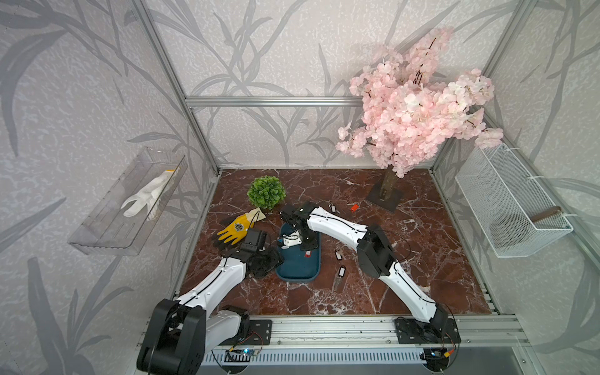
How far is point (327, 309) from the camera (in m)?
0.798
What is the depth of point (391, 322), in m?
0.788
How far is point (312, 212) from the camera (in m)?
0.705
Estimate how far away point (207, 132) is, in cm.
109.9
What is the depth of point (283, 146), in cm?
117.2
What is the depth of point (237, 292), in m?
0.832
